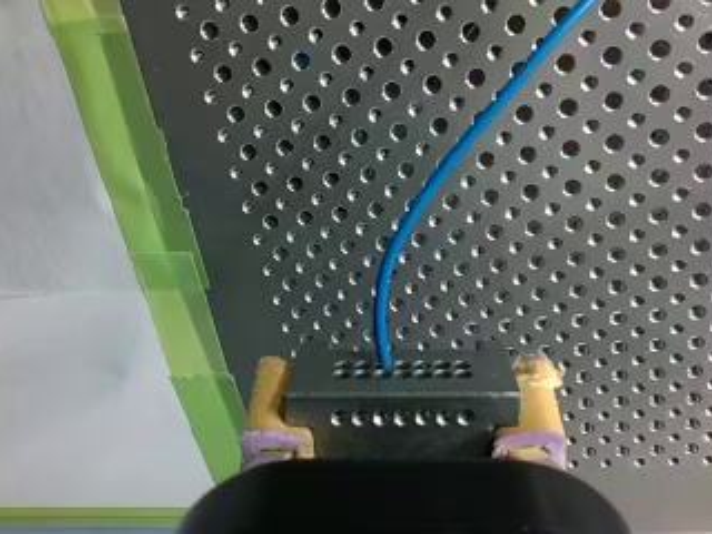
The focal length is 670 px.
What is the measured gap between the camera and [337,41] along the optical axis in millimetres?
314

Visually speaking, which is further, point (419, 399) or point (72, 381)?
point (72, 381)

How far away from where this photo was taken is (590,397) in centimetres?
38.9

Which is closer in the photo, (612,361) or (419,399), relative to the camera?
(419,399)

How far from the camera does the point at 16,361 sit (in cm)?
47.0

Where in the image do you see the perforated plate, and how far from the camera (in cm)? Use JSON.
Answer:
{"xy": [701, 223], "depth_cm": 32.3}

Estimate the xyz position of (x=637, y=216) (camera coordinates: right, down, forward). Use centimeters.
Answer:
(14.0, -2.5, 32.8)

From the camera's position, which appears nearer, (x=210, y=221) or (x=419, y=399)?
(x=419, y=399)

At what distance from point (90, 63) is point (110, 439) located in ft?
0.895

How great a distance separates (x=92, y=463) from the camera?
0.512 m

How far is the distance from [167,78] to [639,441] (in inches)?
13.29

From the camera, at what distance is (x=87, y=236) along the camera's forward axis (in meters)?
0.402

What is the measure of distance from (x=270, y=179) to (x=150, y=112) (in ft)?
0.222

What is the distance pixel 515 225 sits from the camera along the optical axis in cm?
34.3

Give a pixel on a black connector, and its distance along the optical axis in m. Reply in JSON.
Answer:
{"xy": [401, 403], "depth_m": 0.113}

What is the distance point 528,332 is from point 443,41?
0.545 ft

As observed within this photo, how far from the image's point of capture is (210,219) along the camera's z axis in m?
0.376

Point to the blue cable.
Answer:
[423,205]

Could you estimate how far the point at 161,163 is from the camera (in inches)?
14.34

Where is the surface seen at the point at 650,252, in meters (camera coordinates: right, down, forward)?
(0.152, -0.008, 0.337)
